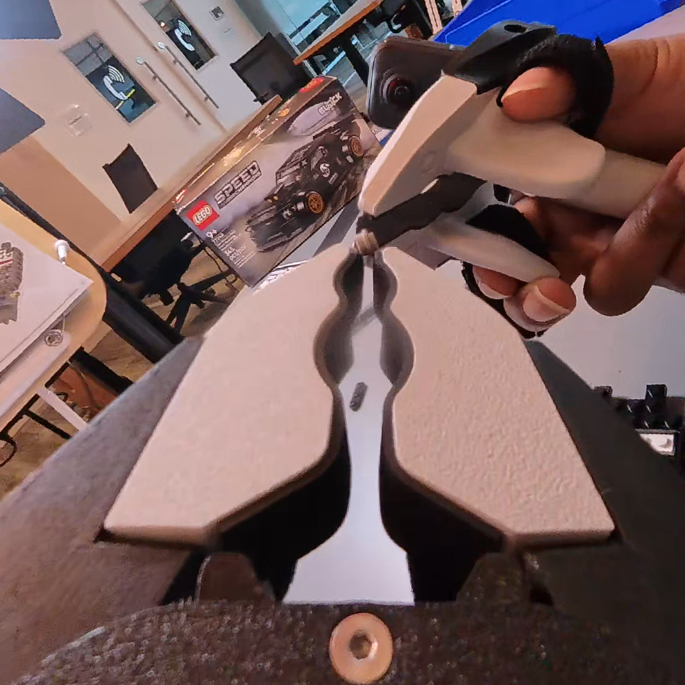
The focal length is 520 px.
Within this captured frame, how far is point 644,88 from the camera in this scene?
169 millimetres

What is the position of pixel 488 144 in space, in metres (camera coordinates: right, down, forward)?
(0.045, -0.061, 0.148)

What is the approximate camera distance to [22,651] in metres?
0.057

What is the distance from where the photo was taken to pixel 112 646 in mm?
53

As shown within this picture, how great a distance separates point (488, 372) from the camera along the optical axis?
0.286 feet

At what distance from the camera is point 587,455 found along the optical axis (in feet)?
0.241

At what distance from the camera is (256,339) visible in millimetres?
95

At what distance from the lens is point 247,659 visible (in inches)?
2.04

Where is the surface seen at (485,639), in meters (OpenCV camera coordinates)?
(0.014, 0.028, 0.052)

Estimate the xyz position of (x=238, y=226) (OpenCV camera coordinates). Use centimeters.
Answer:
(-13.1, -15.9, 67.0)

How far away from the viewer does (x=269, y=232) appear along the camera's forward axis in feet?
2.258

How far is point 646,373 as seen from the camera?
0.246m
